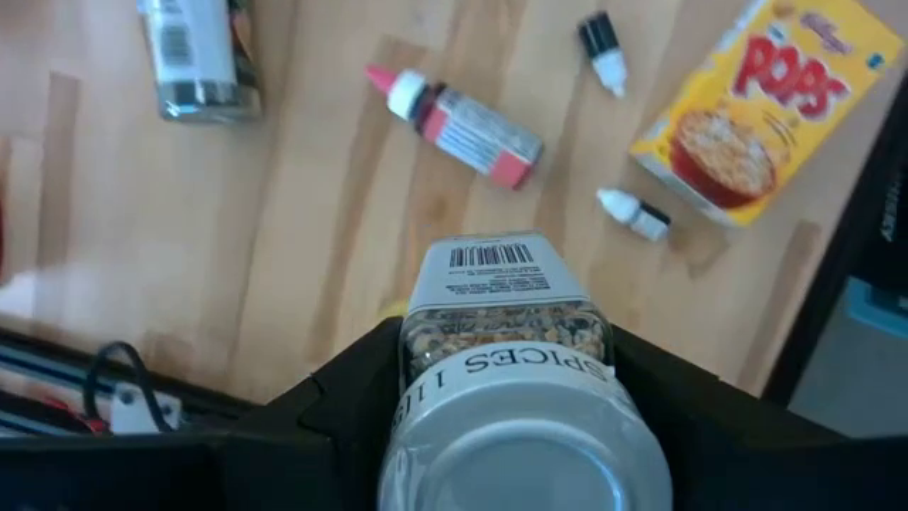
The red-capped bottle is the destination. Which way should the yellow cereal box at pixel x=805, y=51 be pushed: left or right?

left

Please state whether the yellow cereal box at pixel x=805, y=51 is down or up from the red-capped bottle in the image frame.

up

Is the red-capped bottle too wide for a 1 centimetre grip? Yes or no?

yes

